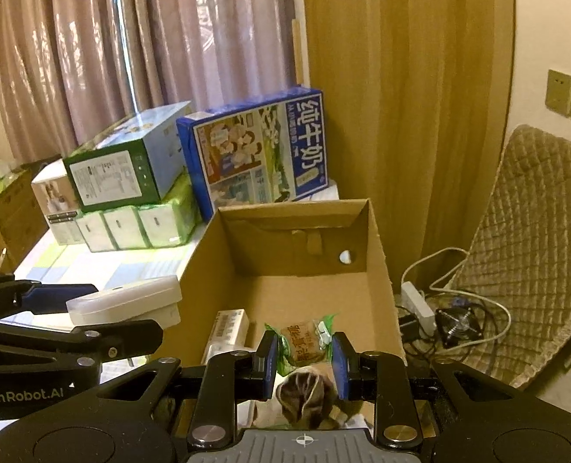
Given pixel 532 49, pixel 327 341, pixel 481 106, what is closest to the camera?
pixel 327 341

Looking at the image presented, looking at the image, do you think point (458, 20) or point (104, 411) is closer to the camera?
point (104, 411)

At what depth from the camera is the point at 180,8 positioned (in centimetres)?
119.1

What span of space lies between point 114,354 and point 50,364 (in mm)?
42

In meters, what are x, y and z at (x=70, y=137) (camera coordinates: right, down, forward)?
(-1.175, -0.540, 1.460)

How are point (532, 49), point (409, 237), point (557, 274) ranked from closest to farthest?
1. point (557, 274)
2. point (532, 49)
3. point (409, 237)

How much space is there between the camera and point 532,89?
1.763 feet

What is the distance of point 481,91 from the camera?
0.638 metres

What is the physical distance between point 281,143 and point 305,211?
23.7cm

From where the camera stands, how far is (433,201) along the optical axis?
2.666ft

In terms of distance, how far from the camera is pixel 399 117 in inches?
27.27

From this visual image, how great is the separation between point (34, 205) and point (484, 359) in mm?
1878

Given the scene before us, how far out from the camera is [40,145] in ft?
5.081

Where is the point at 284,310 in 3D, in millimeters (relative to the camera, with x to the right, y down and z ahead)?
(-2, 112, 454)

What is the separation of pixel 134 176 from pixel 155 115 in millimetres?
189

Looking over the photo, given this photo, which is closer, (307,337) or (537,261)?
(307,337)

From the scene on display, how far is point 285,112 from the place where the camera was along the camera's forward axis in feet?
1.961

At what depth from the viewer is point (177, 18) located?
1.225 metres

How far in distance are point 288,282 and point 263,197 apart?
0.218 meters

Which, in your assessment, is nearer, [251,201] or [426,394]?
[426,394]

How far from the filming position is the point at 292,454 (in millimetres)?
49

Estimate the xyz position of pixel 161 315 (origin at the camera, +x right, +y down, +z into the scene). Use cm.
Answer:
(-7.0, 4.5, 17.0)

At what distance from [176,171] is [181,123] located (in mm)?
126
